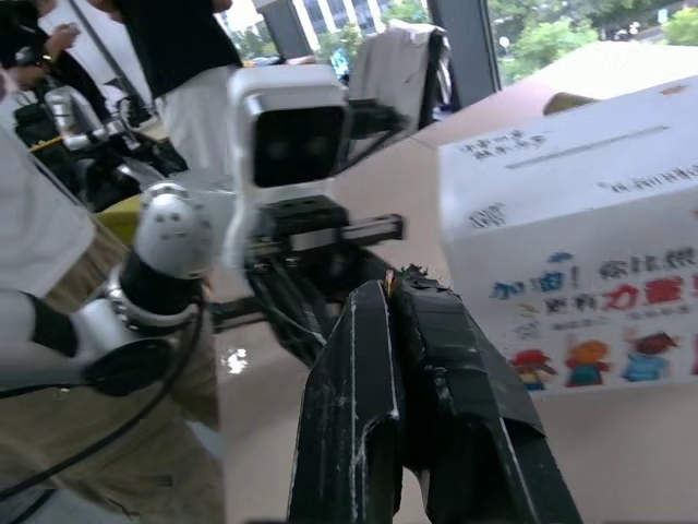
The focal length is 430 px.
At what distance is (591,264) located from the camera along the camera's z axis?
0.236 m

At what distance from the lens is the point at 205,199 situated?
273mm

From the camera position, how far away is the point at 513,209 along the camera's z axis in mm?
231

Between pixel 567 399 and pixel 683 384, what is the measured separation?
0.068 meters

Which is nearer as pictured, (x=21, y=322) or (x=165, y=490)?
(x=21, y=322)

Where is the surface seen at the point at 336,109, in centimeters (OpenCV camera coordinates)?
(-0.3, -6.3, 18.0)

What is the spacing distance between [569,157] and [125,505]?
0.854m

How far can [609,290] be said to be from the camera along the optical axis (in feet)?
0.798

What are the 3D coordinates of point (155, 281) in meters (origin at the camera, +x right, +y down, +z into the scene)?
(-0.128, 0.015, 0.294)

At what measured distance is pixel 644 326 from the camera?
0.252 meters

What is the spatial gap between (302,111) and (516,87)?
27.64 inches

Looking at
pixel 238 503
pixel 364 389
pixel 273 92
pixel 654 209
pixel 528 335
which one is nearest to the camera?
pixel 364 389

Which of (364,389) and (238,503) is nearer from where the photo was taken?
(364,389)

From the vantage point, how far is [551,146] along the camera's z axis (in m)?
0.256

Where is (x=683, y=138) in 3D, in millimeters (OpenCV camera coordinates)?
(181, -64, 225)

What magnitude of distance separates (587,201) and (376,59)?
101.4 cm

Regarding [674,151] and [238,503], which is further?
[238,503]

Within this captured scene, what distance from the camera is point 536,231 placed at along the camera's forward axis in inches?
8.90

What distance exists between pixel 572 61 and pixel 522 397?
2.892ft

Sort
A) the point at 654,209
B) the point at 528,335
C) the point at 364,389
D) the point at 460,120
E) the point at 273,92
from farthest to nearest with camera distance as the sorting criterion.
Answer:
the point at 460,120 > the point at 528,335 > the point at 654,209 > the point at 273,92 > the point at 364,389

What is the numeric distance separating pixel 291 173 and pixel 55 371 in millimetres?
238

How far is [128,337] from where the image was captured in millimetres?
312

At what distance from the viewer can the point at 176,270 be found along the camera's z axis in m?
0.289
